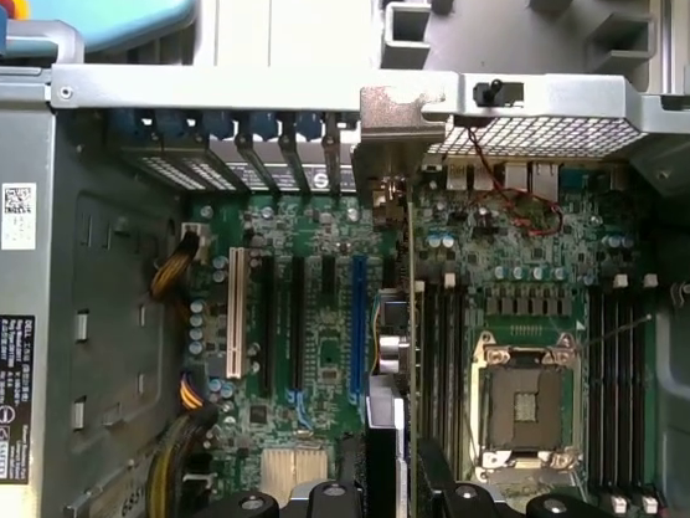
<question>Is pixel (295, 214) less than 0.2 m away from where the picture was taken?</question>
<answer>no</answer>
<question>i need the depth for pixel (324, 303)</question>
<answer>0.334 m</answer>
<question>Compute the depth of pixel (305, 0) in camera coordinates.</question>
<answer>0.363 m</answer>
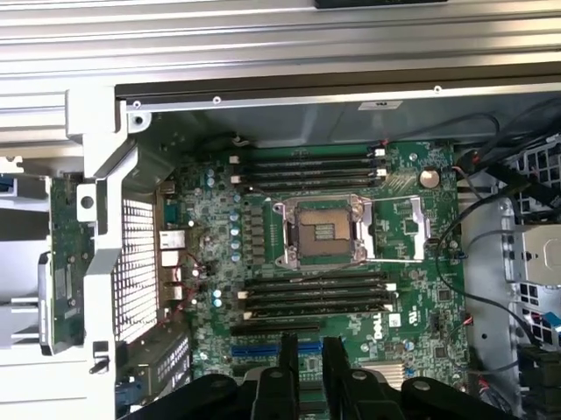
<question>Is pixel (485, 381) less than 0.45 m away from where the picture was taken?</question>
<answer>yes</answer>
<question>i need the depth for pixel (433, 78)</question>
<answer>0.213 m</answer>
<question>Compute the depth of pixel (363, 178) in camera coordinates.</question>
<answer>0.358 m</answer>
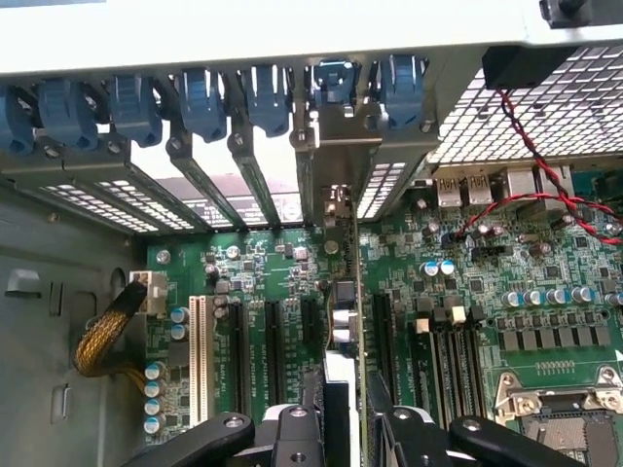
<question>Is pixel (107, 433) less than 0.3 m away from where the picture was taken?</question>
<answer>yes</answer>
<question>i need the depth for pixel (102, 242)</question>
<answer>0.194 m</answer>
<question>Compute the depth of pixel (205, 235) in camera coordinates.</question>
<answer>0.229 m</answer>
